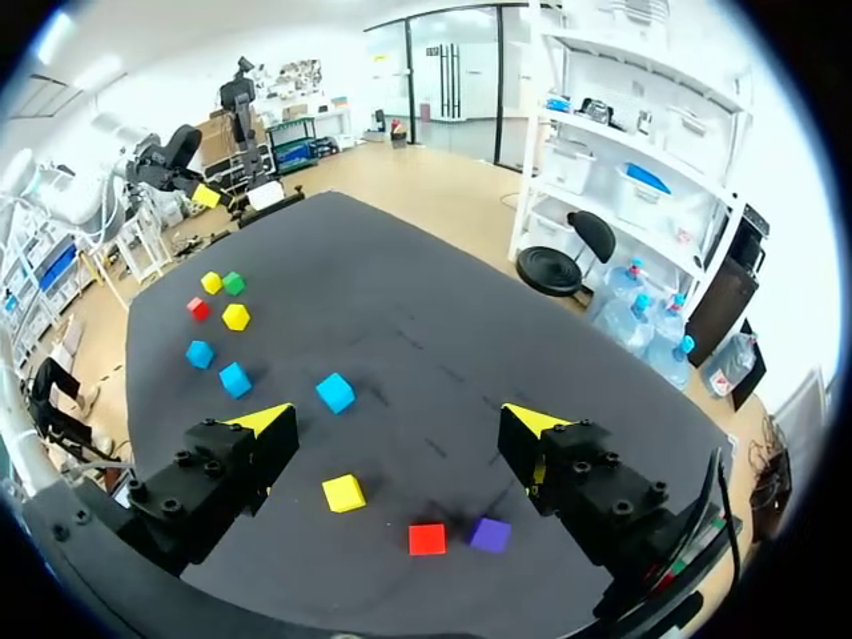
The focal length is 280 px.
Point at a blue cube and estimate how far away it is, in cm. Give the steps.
Location: (336, 392)
Opposite edges: (325, 379), (348, 407)
Apparent size = sqrt((348 - 325)**2 + (407 - 379)**2) = 36 px
Actual size ~ 4.1 cm
Depth = focal length * actual size / apparent size = 280 * 4.1 / 36 = 31.9 cm
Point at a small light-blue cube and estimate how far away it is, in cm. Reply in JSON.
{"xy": [200, 353], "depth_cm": 33.2}
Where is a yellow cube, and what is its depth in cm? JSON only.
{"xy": [344, 495], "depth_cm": 21.3}
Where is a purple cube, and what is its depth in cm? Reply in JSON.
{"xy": [493, 533], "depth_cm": 18.1}
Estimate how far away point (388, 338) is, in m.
0.382
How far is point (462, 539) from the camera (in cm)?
20.0
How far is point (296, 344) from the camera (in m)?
0.378
